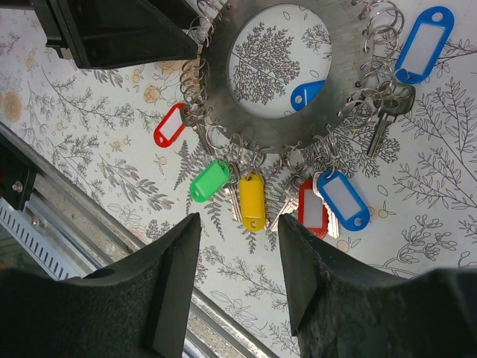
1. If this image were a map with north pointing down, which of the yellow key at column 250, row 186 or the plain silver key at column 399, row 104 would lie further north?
the yellow key
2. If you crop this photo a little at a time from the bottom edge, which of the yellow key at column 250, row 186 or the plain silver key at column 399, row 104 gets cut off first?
the yellow key
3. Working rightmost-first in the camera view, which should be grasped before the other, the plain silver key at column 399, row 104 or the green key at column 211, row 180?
the plain silver key
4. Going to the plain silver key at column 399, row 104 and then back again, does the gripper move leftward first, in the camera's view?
no
